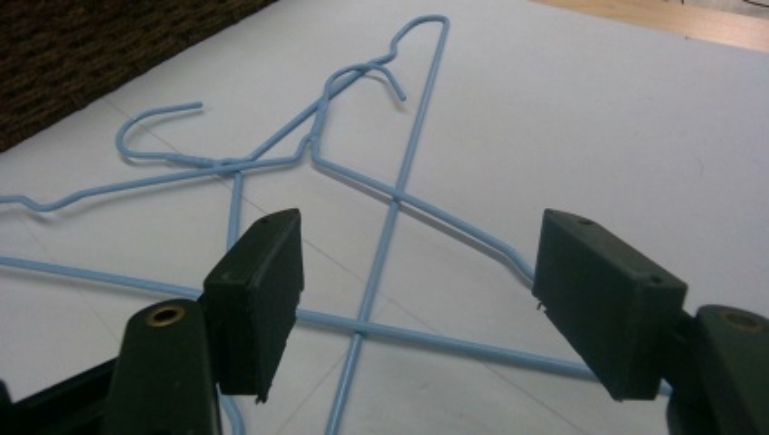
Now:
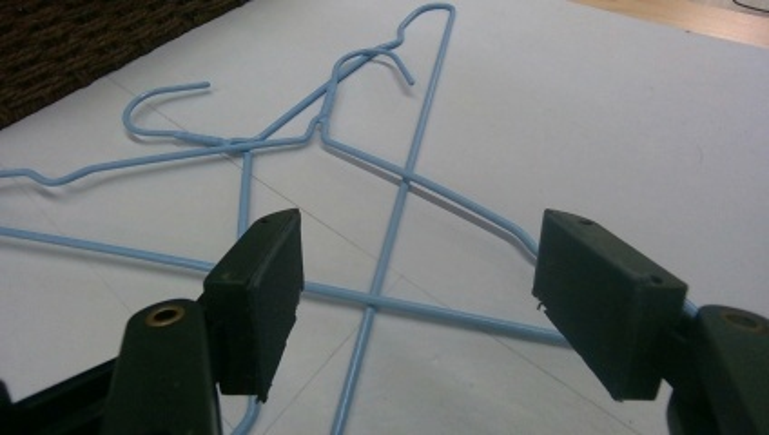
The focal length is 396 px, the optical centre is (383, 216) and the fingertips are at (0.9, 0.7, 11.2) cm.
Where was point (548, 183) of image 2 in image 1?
[543, 199]
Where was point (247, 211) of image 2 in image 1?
[236, 233]
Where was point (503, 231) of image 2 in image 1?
[495, 251]
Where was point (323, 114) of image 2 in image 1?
[313, 132]
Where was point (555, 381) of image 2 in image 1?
[548, 411]
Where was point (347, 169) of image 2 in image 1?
[337, 189]
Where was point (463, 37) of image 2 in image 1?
[457, 49]
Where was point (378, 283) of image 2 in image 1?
[366, 309]
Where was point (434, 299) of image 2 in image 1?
[424, 325]
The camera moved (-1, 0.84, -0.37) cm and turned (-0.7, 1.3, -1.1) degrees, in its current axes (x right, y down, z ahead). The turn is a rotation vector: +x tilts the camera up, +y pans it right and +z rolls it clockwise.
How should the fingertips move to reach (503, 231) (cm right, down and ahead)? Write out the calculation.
Same point in image 1: (495, 251)
Lens distortion: small
Corrected for the turn = (495, 251) rotated by (0.7, -1.3, 1.1) degrees = (485, 248)
Shift in x = 485 − 503 = -18 px
Pixels from centre = 485 − 383 = 102 px
Depth = (focal length × move right − pixels from centre × move ahead) ÷ shift = (396 × (-1) − 102 × (-0.37)) ÷ (-18) = (-396 − (-37.74)) ÷ (-18) = -358.26 ÷ (-18) = 19.9 cm
Right of the camera = (x − centre x) × depth ÷ focal length = (503 − 383) × 19.9 ÷ 396 = 6.0 cm
Down from the camera = (y − centre y) × depth ÷ focal length = (231 − 216) × 19.9 ÷ 396 = 0.8 cm
From the fingertips = (right, down, depth) − fingertips = (6.0, 0.8, 19.9) − (0.9, 0.7, 11.2) = (5.1, 0.1, 8.7) cm
Between the fingers? no
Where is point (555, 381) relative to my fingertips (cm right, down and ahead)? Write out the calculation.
Same point in image 1: (548, 411)
Lens distortion: small
Corrected for the turn = (548, 411) rotated by (0.7, -1.3, 1.1) degrees = (533, 406)
Shift in y = 406 − 381 = 25 px
Pixels from centre = 406 − 216 = 190 px
Depth = (focal length × move down − pixels from centre × move ahead) ÷ shift = (396 × 0.84 − 190 × (-0.37)) ÷ 25 = (332.64 − (-70.3)) ÷ 25 = 402.94 ÷ 25 = 16.1 cm
Right of the camera = (x − centre x) × depth ÷ focal length = (555 − 383) × 16.1 ÷ 396 = 7.0 cm
Down from the camera = (y − centre y) × depth ÷ focal length = (381 − 216) × 16.1 ÷ 396 = 6.7 cm
From the fingertips = (right, down, depth) − fingertips = (7.0, 6.7, 16.1) − (0.9, 0.7, 11.2) = (6.1, 6.0, 4.9) cm
Between the fingers? no
